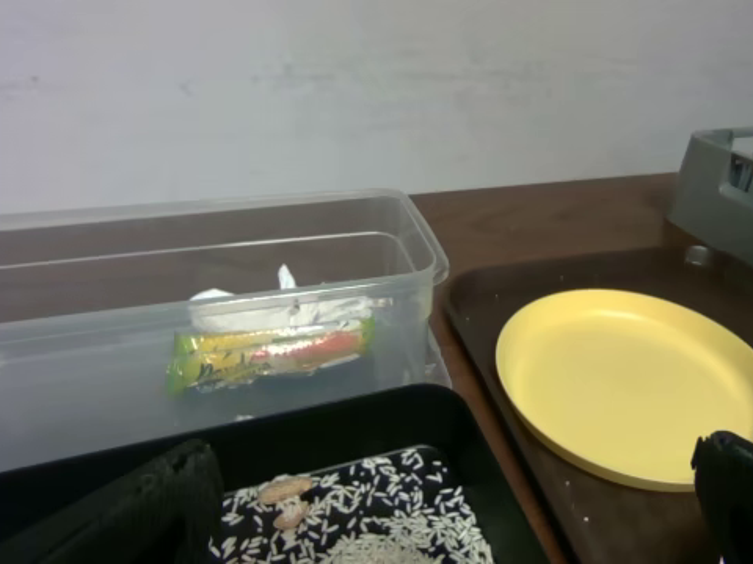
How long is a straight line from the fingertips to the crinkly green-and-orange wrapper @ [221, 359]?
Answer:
20.1 cm
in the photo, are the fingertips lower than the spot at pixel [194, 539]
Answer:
no
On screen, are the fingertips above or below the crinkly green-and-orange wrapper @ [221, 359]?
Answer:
below
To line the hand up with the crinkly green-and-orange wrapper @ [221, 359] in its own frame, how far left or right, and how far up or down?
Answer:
left: 11.8 cm / down: 7.6 cm
